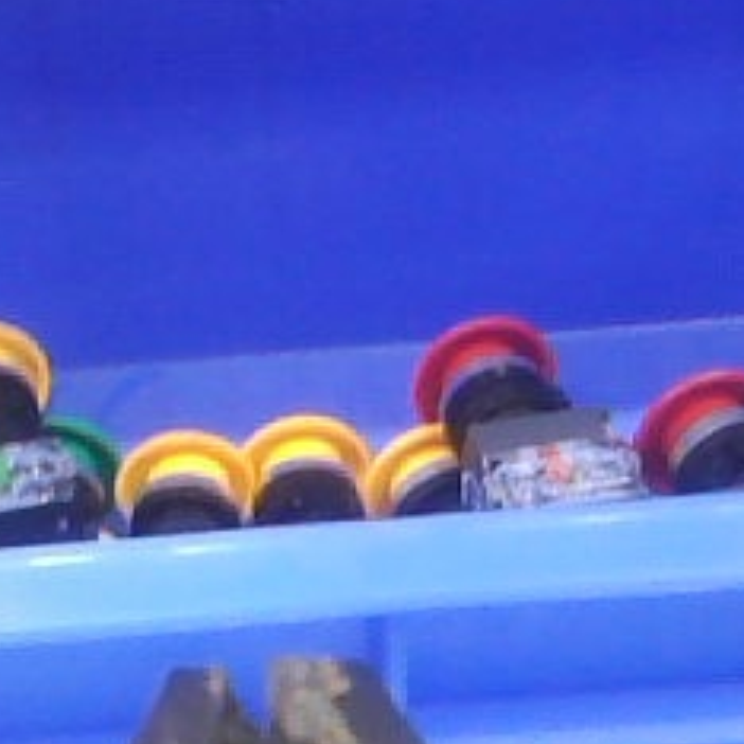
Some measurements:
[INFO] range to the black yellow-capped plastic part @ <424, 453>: 405 millimetres
